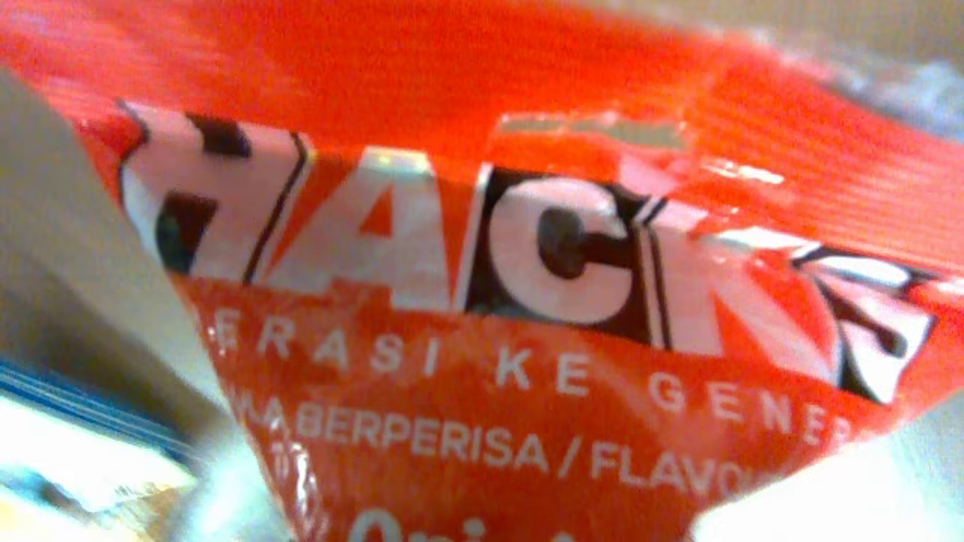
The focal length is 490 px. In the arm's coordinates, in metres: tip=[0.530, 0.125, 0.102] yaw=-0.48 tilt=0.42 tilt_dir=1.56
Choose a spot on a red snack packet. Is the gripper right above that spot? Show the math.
Red snack packet: pixel (681, 309)
Spot straight below the gripper: (531, 337)
Offset right in the picture ≈ 0.059 m
Offset up in the picture ≈ 0.015 m
Picture right, in the arm's axes = (cos(yaw), sin(yaw)) = (cos(-0.48), sin(-0.48)) = (0.887, -0.462)
Picture up, in the arm's axes = (-sin(yaw), cos(yaw)) = (0.462, 0.887)
Move = offset right × picture right + offset up × picture up = 0.059 × (0.887, -0.462) + 0.015 × (0.462, 0.887) = (0.059, -0.014) m
Target = tip + move = (0.530, 0.125) + (0.059, -0.014) = (0.589, 0.111) m
Distance to move = √(0.059² + (-0.014)²) = 0.061 m
Lined up (within 0.02 m)? 0.061 ≥ 0.02, so no
